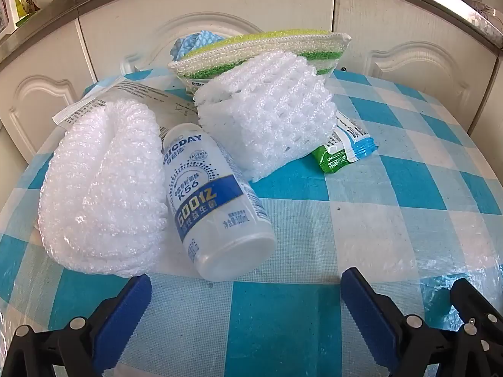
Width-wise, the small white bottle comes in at 37 millimetres.
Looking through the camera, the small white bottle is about 89 millimetres away.
